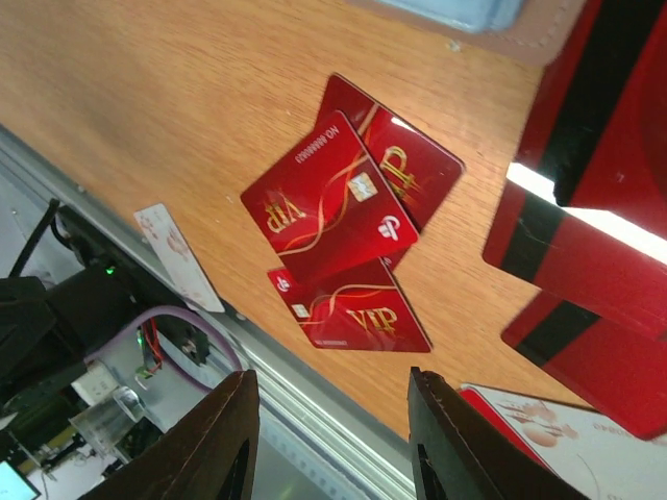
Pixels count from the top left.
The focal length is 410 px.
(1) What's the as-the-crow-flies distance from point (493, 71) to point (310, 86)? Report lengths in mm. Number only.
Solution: 62
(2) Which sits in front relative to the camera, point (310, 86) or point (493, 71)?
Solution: point (493, 71)
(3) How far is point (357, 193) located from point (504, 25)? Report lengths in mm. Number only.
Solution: 74
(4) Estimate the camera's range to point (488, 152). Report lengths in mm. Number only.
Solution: 115
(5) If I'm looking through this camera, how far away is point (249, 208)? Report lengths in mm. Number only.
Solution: 203
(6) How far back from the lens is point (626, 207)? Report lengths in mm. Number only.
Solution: 100
